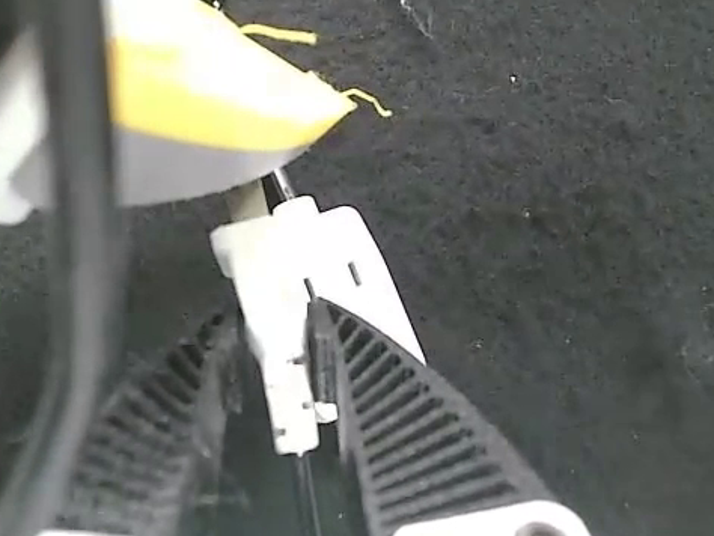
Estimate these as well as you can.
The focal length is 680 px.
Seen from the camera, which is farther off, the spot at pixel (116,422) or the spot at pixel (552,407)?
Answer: the spot at pixel (552,407)
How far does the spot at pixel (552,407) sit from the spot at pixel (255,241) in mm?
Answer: approx. 105 mm
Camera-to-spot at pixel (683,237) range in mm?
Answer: approx. 211 mm
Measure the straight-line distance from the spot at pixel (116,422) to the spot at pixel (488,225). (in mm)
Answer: approx. 133 mm
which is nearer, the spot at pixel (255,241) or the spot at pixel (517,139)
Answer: the spot at pixel (255,241)
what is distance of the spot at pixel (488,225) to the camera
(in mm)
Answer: approx. 200 mm
